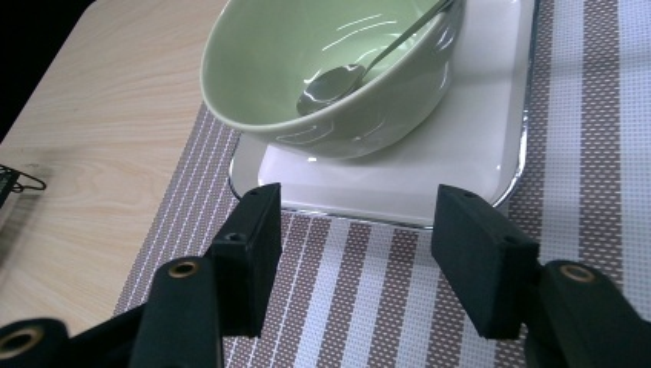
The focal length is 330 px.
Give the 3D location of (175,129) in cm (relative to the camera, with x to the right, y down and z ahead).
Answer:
(-12.9, -4.7, 28.7)

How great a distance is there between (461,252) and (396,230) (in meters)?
0.069

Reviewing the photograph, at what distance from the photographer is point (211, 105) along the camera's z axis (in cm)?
14.1

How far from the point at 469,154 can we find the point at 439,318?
0.071m

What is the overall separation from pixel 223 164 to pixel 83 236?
0.164 metres

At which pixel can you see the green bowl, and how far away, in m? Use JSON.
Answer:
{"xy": [254, 85], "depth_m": 0.174}

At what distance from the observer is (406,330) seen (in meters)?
0.134

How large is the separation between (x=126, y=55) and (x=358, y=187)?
40.7cm

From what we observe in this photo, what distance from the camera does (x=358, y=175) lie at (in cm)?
17.2

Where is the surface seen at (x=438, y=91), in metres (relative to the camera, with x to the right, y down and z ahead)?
(0.048, -0.039, 0.141)

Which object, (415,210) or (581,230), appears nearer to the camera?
(581,230)

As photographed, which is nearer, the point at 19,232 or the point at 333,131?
the point at 333,131

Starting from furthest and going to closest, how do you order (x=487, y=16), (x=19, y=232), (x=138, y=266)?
(x=19, y=232), (x=138, y=266), (x=487, y=16)

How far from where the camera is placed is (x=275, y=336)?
0.161 metres

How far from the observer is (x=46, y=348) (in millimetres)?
51

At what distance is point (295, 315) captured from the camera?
16.1 centimetres

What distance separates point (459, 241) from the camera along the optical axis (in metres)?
0.084

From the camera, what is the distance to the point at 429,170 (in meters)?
0.153
